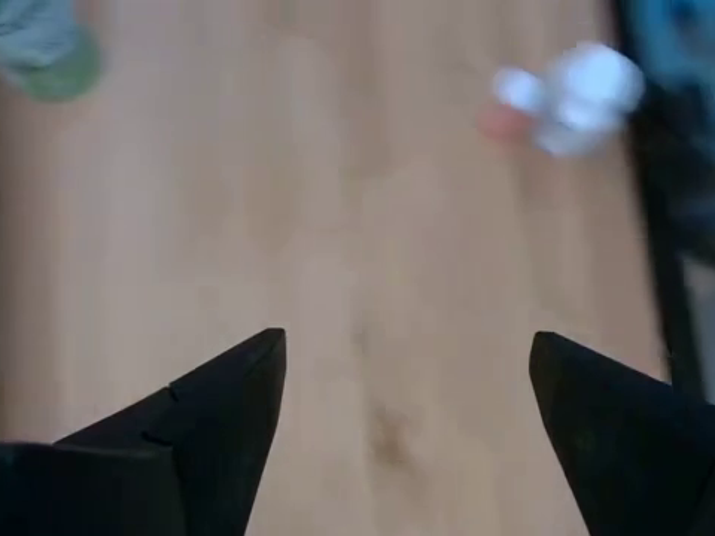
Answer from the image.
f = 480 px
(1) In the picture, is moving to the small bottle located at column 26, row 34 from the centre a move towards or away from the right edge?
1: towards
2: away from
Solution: 2: away from
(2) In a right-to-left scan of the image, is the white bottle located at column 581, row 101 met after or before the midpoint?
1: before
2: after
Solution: 1: before
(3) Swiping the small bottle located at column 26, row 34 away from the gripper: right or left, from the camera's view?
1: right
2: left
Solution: 2: left
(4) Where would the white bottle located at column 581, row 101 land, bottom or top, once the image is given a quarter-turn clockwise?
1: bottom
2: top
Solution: 1: bottom
